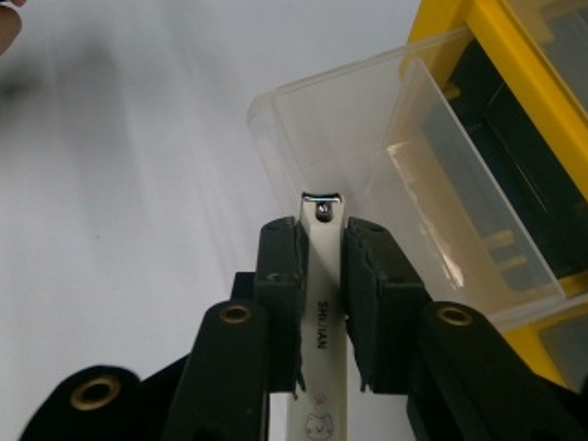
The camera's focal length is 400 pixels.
**Tell me how far into the scene the spot at pixel (247,269) sits, measured from the camera. [inches] Number only.**
9.5

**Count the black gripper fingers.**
Two

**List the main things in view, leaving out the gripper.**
A white nail clipper, a yellow-framed drawer unit with a clear drawer pulled out, and a pale surface.

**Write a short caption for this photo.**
Gripper holding a nail clipper by an open drawer

**What's the depth to the drawer located at (405,173), in inches? Number only.**
10.3

